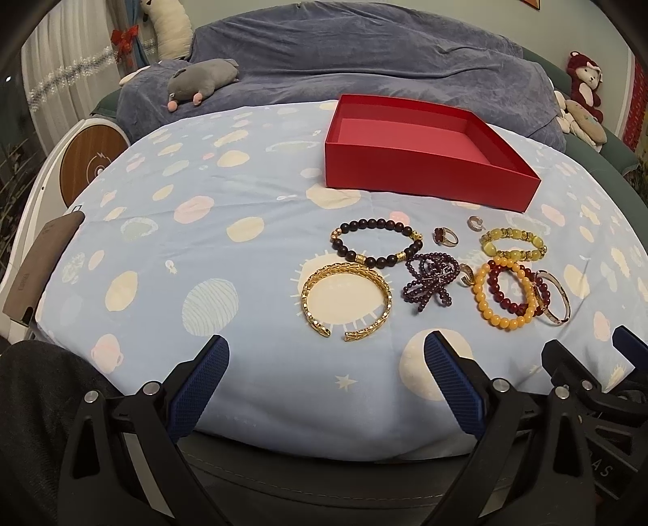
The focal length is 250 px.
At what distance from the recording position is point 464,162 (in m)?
0.198

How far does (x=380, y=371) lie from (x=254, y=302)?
3.70 inches

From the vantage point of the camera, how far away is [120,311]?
0.520 ft

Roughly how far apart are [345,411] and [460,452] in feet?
0.247

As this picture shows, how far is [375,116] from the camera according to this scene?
1.247 ft

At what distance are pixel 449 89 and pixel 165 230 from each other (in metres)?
1.297

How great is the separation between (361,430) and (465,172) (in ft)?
0.770

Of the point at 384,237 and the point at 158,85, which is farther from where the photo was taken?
the point at 158,85

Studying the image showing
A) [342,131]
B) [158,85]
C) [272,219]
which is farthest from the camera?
[158,85]

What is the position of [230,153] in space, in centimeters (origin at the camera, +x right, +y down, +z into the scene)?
(-13.6, -16.0, 31.9)

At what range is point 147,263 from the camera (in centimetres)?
19.2

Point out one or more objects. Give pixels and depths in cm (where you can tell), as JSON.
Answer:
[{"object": "little hoop earring", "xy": [475, 223]}, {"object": "red stone", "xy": [444, 236], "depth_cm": 19.1}, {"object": "red box", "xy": [405, 170], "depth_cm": 21.8}, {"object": "dark bead bracelet", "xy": [379, 243]}, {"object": "gold cuff", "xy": [346, 300], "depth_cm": 16.5}]

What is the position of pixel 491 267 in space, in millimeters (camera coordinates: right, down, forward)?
(135, 3, 169)

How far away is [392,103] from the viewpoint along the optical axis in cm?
35.7

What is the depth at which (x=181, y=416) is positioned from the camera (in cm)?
6.1

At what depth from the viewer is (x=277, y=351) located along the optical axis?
0.144 m

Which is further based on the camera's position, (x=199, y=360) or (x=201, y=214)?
(x=201, y=214)

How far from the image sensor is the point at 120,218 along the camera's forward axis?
0.243 meters
